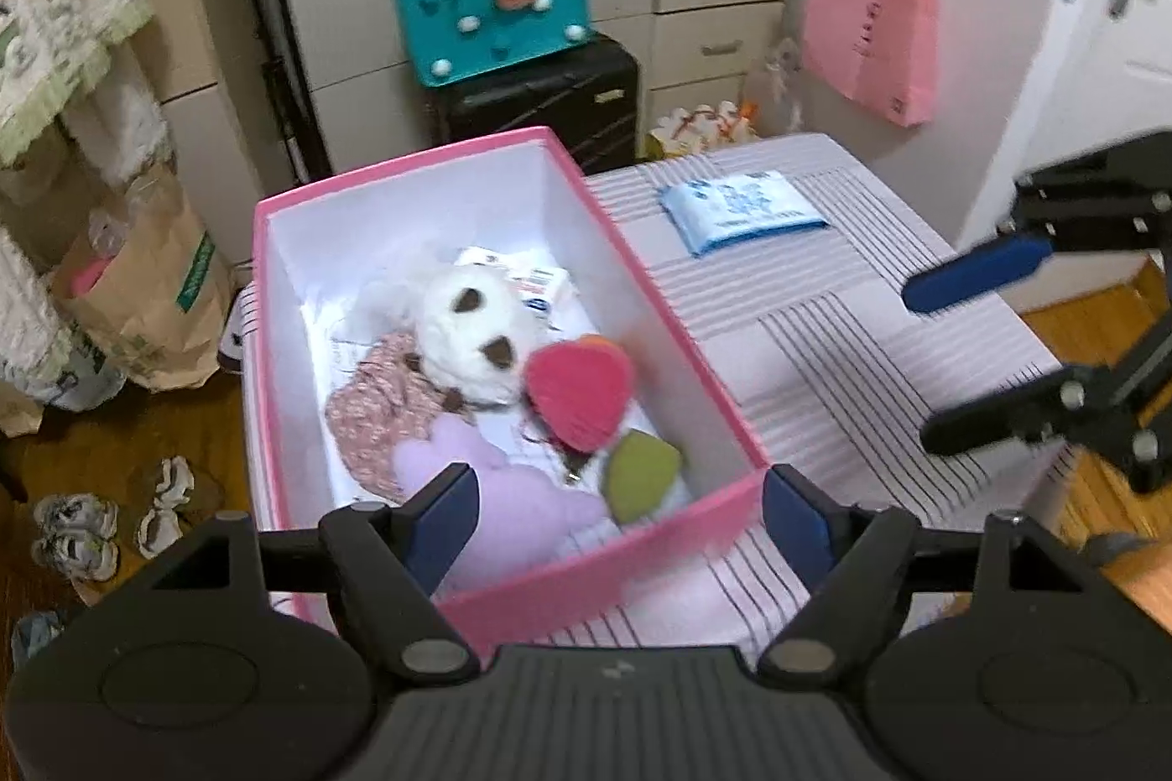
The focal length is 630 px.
Which half of the picture (left or right) would you mask so that the pink paper bag seen at <870, 18> disappears?
Answer: Right
Which way should the pink paper bag seen at <870, 18> slide to get closer to the centre of the photo, right or left?
Answer: Left
If told to leave out the wider object, which of the teal felt handbag or the white plush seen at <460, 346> would you keep?
Answer: The white plush
Applying a synthetic depth-of-field filter focused right near the lens, which would lose more detail, the white plush or the teal felt handbag?
Answer: The teal felt handbag
With focus locked on the white plush, does the teal felt handbag sit behind the focus or in front of the focus?
Answer: Behind the focus
